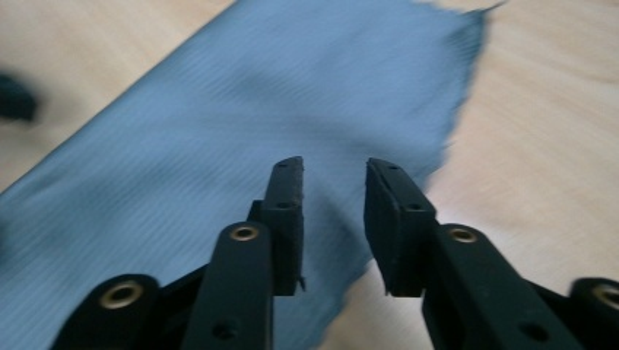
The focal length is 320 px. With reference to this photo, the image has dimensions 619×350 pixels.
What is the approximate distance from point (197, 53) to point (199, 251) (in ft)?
0.33

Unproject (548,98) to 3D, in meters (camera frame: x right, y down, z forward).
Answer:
(0.114, -0.036, 0.150)

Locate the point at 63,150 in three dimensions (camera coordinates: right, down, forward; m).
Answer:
(-0.102, -0.010, 0.131)

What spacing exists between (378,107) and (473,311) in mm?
109

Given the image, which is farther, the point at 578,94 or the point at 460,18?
the point at 460,18

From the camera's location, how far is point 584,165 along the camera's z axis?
0.13 m

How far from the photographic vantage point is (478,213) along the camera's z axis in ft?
0.41

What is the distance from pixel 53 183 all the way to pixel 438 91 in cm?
16.9

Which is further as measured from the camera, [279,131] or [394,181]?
[279,131]

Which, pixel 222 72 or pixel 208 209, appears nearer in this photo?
pixel 208 209

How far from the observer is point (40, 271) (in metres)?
0.11

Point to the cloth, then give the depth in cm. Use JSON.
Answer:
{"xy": [219, 146], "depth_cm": 12.2}

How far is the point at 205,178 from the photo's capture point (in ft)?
0.37

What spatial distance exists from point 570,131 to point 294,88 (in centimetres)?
12.7

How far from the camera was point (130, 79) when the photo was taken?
0.496 feet

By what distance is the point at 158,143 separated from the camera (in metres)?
0.13

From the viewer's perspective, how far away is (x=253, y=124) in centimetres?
13.9

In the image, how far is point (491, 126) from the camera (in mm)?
143
